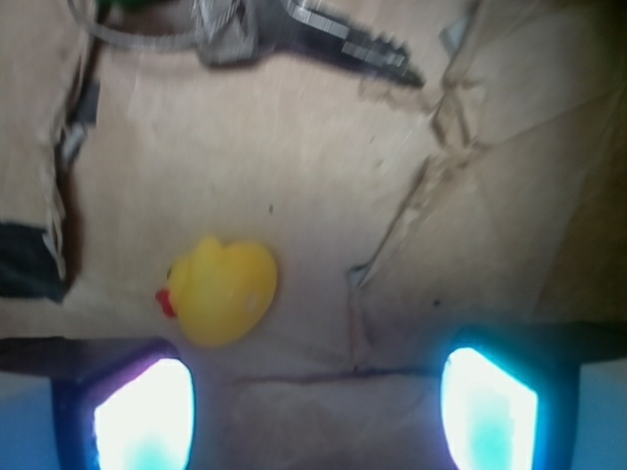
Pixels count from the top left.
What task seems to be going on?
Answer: Probably picking up a small toy
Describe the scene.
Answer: A small yellow rubber duck with a red beak lies on a worn brown surface that looks like cardboard. A key on a ring is at the top of the view. Two brightly glowing gripper fingers show at the bottom corners.
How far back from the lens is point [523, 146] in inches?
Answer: around 3.9 in
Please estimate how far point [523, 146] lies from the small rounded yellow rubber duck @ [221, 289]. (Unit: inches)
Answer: around 3.8 in
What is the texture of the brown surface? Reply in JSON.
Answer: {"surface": "brown, cardboard-like", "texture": "creased and torn"}
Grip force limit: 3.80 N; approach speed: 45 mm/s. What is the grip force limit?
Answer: The grip force limit is 3.80 N.
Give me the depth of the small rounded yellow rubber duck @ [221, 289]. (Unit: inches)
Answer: around 3.4 in
